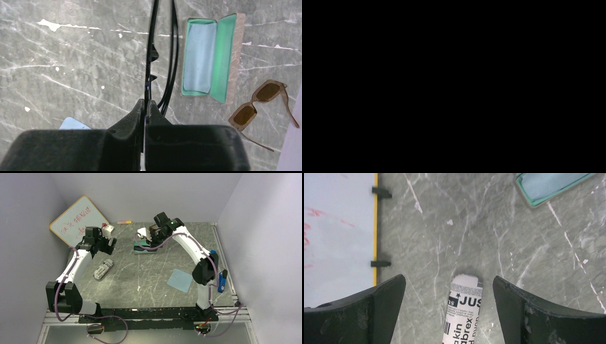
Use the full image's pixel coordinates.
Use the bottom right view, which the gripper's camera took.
Input: how far is the hand from the lettered pouch @ 463,312 at the finger tips
(Unit: centimeters)
Output: 15.3 cm
